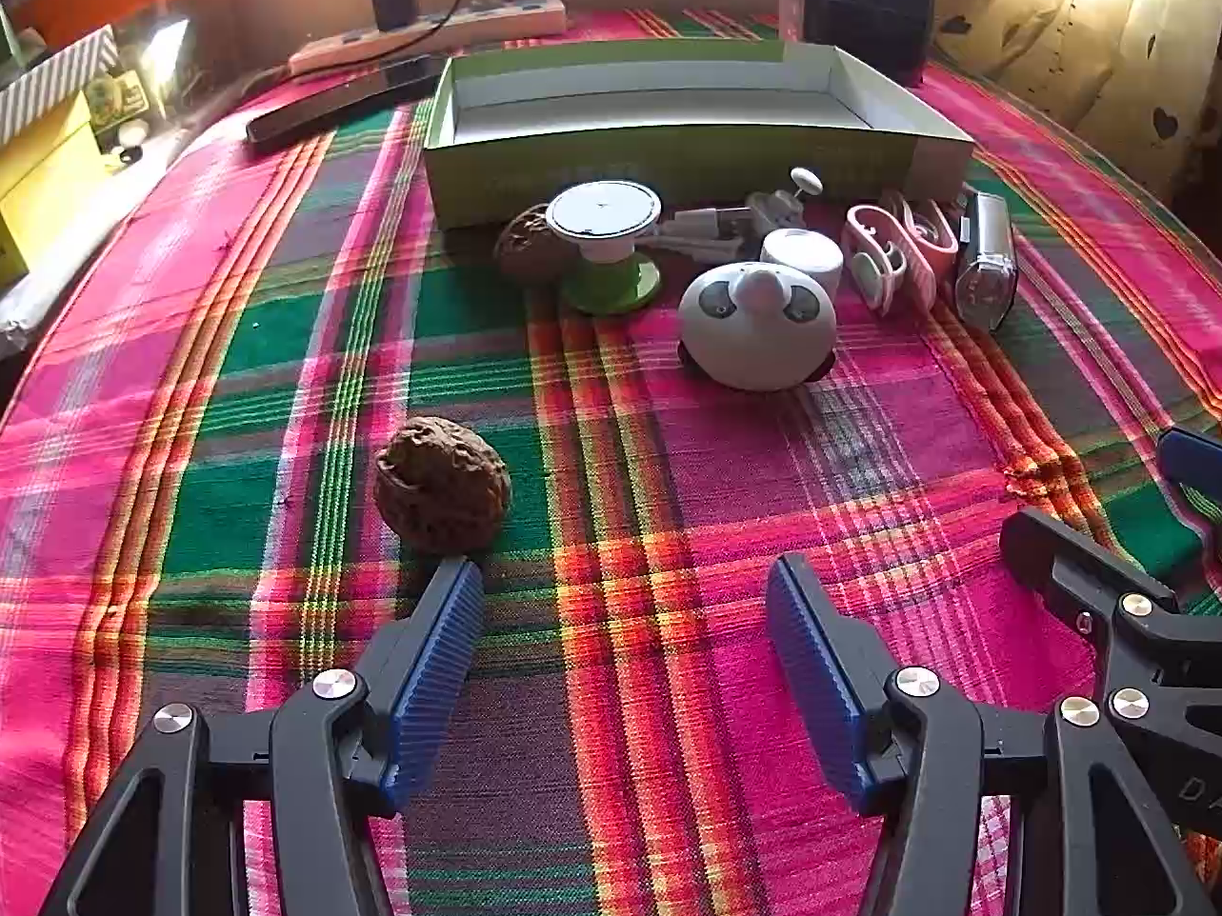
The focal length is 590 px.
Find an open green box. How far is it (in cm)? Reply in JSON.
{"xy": [690, 150], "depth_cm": 20.5}
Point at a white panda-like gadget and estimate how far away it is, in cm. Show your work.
Location: (756, 328)
Edge pixels: (679, 326), (836, 326)
Apparent size = 836 - 679 = 157 px
True size ≈ 4.5 cm
Depth = focal length × true size / apparent size = 590 × 4.5 / 157 = 16.9 cm
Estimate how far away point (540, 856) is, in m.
0.09
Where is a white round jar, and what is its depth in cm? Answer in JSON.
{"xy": [803, 256], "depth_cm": 17.4}
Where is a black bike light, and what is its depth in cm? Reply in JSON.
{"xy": [986, 256], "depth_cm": 16.9}
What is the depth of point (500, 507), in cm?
12.2
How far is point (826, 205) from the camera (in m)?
0.23
